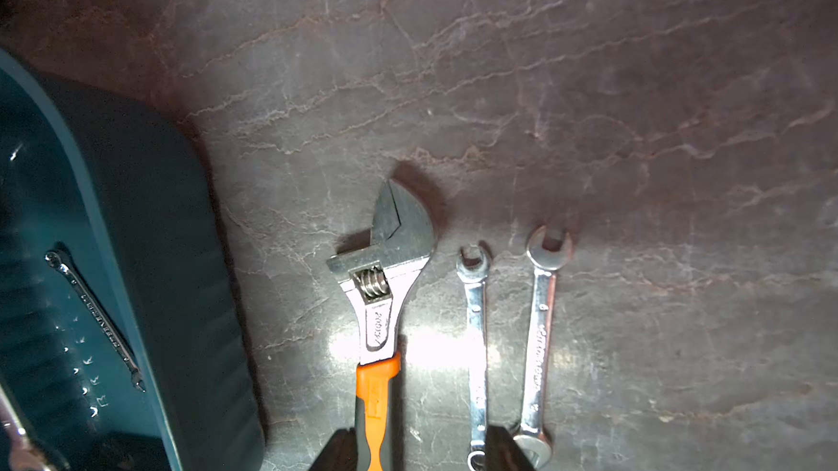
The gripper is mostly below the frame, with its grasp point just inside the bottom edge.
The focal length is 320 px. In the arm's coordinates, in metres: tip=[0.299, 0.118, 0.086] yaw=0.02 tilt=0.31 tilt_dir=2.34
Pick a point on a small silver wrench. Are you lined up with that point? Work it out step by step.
Small silver wrench: pixel (548, 261)
Going straight down, the gripper lands at: (451, 333)
Offset right in the image ≈ 0.043 m
Offset up in the image ≈ 0.039 m
Image right, in the arm's axes = (cos(yaw), sin(yaw)) = (cos(0.02), sin(0.02)) = (1.000, 0.020)
Image up, in the arm's axes = (-sin(yaw), cos(yaw)) = (-0.020, 1.000)
Move = offset right · image right + offset up · image up = 0.043 · (1.000, 0.020) + 0.039 · (-0.020, 1.000) = (0.042, 0.040) m
New position = tip + move = (0.299, 0.118) + (0.042, 0.040) = (0.341, 0.158) m
Length of the move = √(0.042² + 0.040²) = 0.058 m
Lined up (within 0.02 m)? 0.058 ≥ 0.02, so no
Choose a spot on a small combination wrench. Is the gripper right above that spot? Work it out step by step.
Small combination wrench: pixel (33, 466)
Going straight down, the gripper lands at: (451, 333)
Offset right in the image ≈ -0.255 m
Offset up in the image ≈ -0.094 m
Image right, in the arm's axes = (cos(yaw), sin(yaw)) = (cos(0.02), sin(0.02)) = (1.000, 0.020)
Image up, in the arm's axes = (-sin(yaw), cos(yaw)) = (-0.020, 1.000)
Move = offset right · image right + offset up · image up = -0.255 · (1.000, 0.020) + (-0.094) · (-0.020, 1.000) = (-0.253, -0.099) m
New position = tip + move = (0.299, 0.118) + (-0.253, -0.099) = (0.046, 0.019) m
Length of the move = √((-0.253)² + (-0.099)²) = 0.272 m
Lined up (within 0.02 m)? 0.272 ≥ 0.02, so no
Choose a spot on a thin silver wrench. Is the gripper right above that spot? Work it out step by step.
Thin silver wrench: pixel (58, 261)
Going straight down, the gripper lands at: (451, 333)
Offset right in the image ≈ -0.245 m
Offset up in the image ≈ 0.025 m
Image right, in the arm's axes = (cos(yaw), sin(yaw)) = (cos(0.02), sin(0.02)) = (1.000, 0.020)
Image up, in the arm's axes = (-sin(yaw), cos(yaw)) = (-0.020, 1.000)
Move = offset right · image right + offset up · image up = -0.245 · (1.000, 0.020) + 0.025 · (-0.020, 1.000) = (-0.245, 0.020) m
New position = tip + move = (0.299, 0.118) + (-0.245, 0.020) = (0.054, 0.138) m
Length of the move = √((-0.245)² + 0.020²) = 0.246 m
Lined up (within 0.02 m)? 0.246 ≥ 0.02, so no
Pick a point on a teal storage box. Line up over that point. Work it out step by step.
Teal storage box: pixel (84, 175)
Going straight down, the gripper lands at: (451, 333)
Offset right in the image ≈ -0.117 m
Offset up in the image ≈ 0.072 m
Image right, in the arm's axes = (cos(yaw), sin(yaw)) = (cos(0.02), sin(0.02)) = (1.000, 0.020)
Image up, in the arm's axes = (-sin(yaw), cos(yaw)) = (-0.020, 1.000)
Move = offset right · image right + offset up · image up = -0.117 · (1.000, 0.020) + 0.072 · (-0.020, 1.000) = (-0.118, 0.070) m
New position = tip + move = (0.299, 0.118) + (-0.118, 0.070) = (0.181, 0.188) m
Length of the move = √((-0.118)² + 0.070²) = 0.137 m
Already lined up (within 0.02 m)? 0.137 ≥ 0.02, so no
